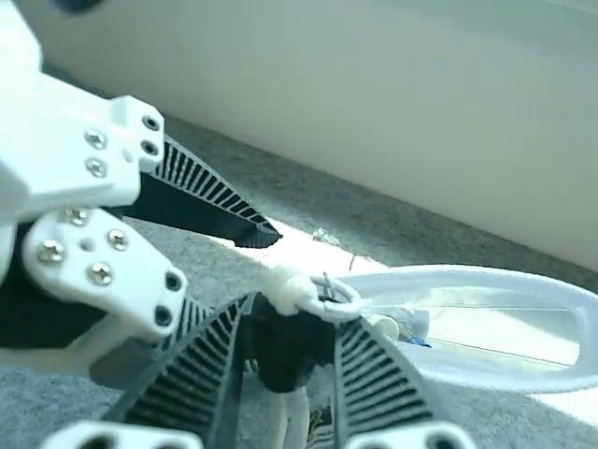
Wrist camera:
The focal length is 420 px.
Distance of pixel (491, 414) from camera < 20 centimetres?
no
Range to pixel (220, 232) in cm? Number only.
17.0
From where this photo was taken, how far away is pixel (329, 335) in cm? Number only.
11.2
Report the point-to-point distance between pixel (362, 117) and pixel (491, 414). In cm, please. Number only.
33.7
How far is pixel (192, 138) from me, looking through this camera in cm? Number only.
56.8
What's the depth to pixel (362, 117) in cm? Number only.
50.2
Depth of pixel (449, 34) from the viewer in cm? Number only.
42.0
